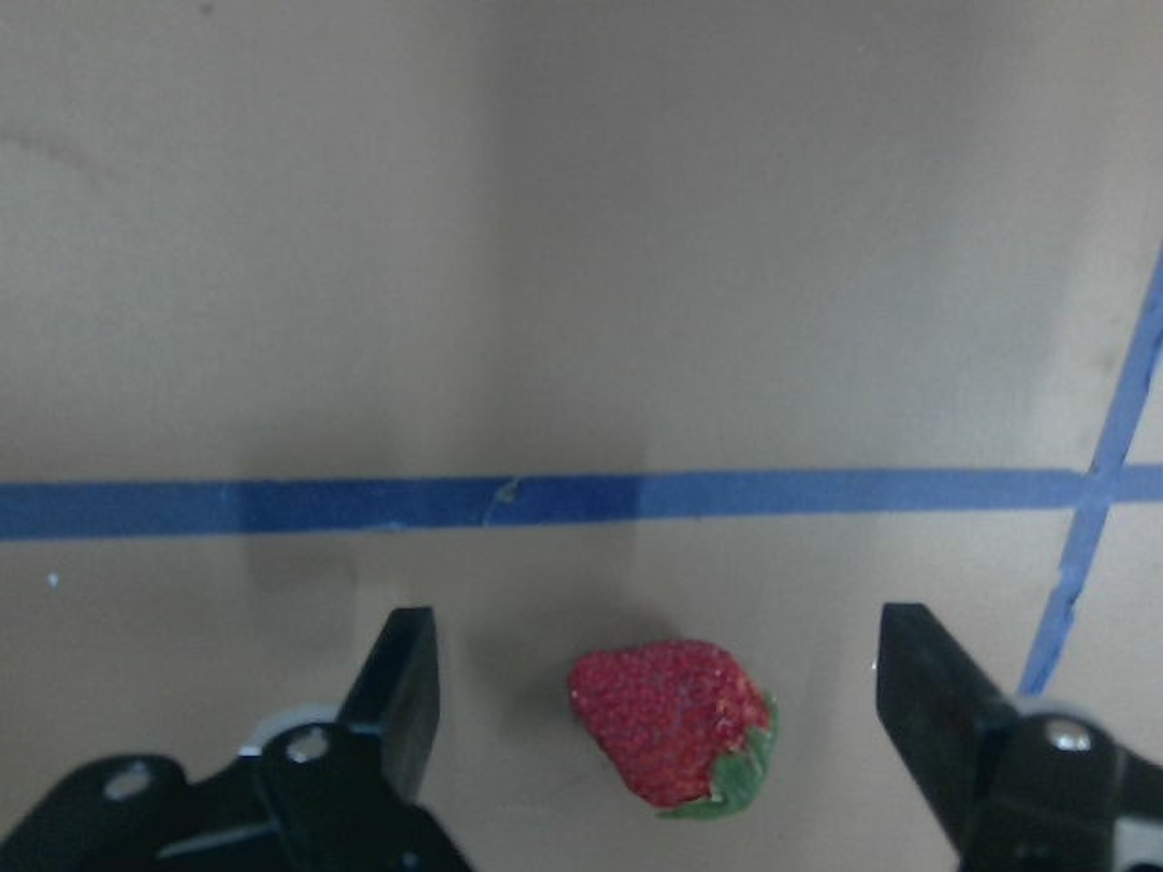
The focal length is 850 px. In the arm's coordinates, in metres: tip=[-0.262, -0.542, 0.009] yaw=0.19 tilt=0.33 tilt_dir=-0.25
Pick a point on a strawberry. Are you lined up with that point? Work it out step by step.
Strawberry: pixel (673, 709)
Going straight down, the gripper lands at: (638, 610)
Offset right in the picture ≈ 0.000 m
Offset up in the picture ≈ -0.009 m
Picture right, in the arm's axes = (cos(yaw), sin(yaw)) = (cos(0.19), sin(0.19)) = (0.982, 0.189)
Picture up, in the arm's axes = (-sin(yaw), cos(yaw)) = (-0.189, 0.982)
Move = offset right * picture right + offset up * picture up = 0.000 * (0.982, 0.189) + (-0.009) * (-0.189, 0.982) = (0.002, -0.009) m
New position = tip + move = (-0.262, -0.542) + (0.002, -0.009) = (-0.260, -0.551) m
Length of the move = sqrt(0.002^2 + (-0.009)^2) = 0.009 m
Lined up (within 0.02 m)? 0.009 < 0.02, so yes
